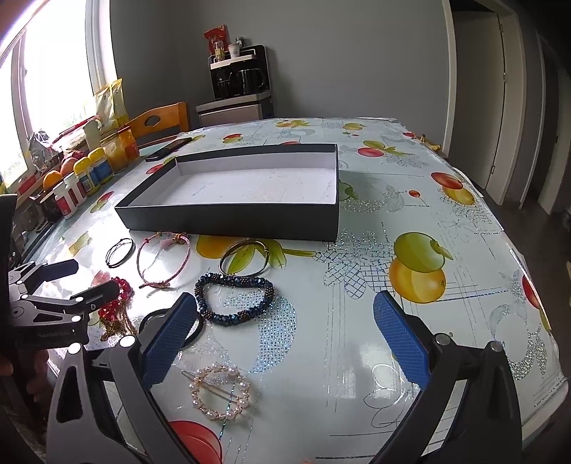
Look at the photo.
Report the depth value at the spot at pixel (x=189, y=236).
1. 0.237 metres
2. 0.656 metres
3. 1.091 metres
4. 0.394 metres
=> 1. 0.237 metres
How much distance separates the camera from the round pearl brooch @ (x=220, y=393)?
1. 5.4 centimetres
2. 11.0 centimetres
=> 2. 11.0 centimetres
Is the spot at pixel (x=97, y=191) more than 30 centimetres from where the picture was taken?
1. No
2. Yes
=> 2. Yes
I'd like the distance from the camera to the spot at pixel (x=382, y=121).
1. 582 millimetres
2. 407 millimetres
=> 1. 582 millimetres
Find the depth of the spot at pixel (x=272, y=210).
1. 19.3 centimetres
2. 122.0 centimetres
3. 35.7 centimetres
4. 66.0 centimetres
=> 1. 19.3 centimetres
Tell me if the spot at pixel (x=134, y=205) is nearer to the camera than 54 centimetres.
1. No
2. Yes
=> 2. Yes
